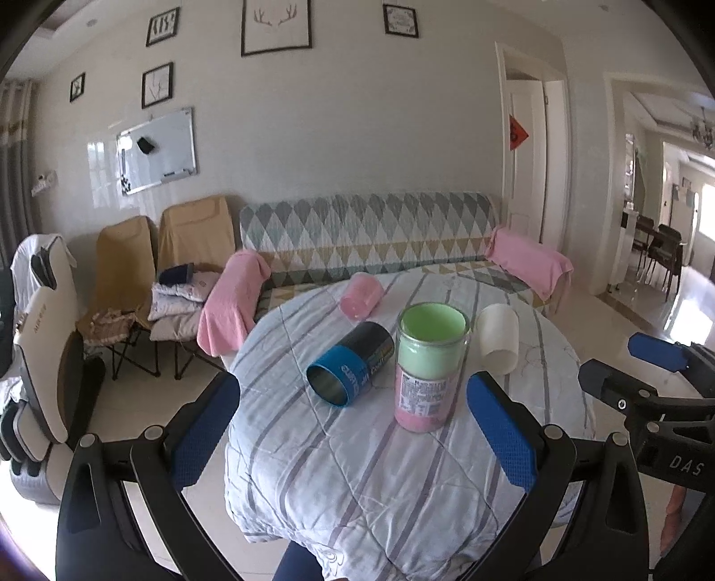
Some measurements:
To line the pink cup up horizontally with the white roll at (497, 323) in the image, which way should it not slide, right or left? left
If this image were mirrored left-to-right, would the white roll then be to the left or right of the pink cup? left
